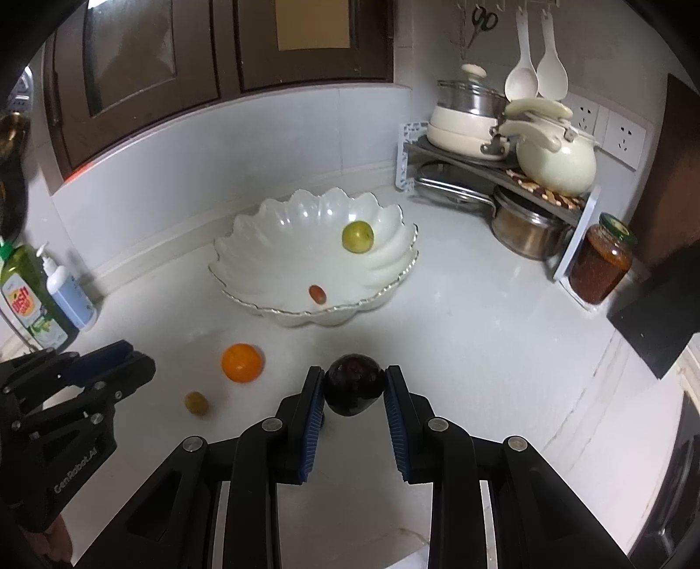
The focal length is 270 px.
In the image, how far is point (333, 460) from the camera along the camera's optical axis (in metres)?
0.220

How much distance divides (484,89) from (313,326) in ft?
1.618

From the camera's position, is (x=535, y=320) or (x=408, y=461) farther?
(x=535, y=320)

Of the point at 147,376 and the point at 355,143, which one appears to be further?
the point at 355,143

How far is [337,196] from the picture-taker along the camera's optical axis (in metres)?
0.439

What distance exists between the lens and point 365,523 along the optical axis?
17.7cm

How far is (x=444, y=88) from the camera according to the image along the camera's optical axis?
367 millimetres

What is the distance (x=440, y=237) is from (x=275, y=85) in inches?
17.51

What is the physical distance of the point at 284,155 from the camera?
17.73 inches

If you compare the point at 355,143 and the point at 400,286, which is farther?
the point at 355,143

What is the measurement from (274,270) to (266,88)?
1.222ft

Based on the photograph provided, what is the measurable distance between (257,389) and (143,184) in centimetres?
40.2

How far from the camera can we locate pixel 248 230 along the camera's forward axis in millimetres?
395

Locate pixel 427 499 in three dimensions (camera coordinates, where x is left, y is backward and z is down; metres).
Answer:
(-0.067, -0.189, 0.180)

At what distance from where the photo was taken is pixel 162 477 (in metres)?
0.047

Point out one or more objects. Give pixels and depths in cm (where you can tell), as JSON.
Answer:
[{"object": "larger dark plum", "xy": [355, 385], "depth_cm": 10.5}, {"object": "small yellow-brown fruit", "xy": [196, 402], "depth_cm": 23.6}, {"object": "jar", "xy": [602, 265]}, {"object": "pot rack", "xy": [503, 175], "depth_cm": 37.7}, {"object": "white scalloped bowl", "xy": [263, 232], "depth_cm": 41.4}]

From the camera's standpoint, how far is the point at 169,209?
0.391 metres

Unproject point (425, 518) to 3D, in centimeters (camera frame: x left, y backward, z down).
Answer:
(-6.4, -17.6, 19.5)
